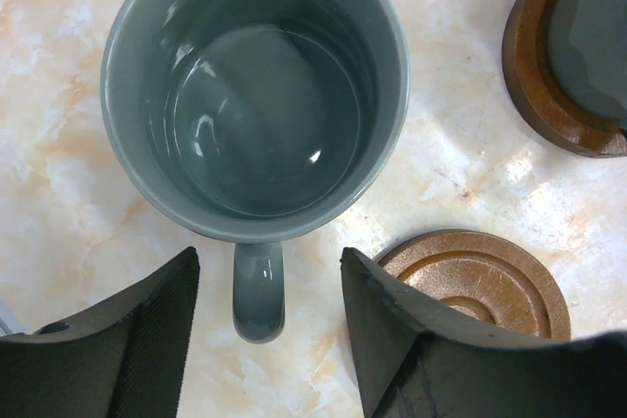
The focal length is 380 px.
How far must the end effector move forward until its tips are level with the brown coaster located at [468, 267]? Roughly 20 millimeters ahead of the tips.
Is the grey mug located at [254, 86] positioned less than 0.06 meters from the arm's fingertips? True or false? False.
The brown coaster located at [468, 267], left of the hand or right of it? That's right.
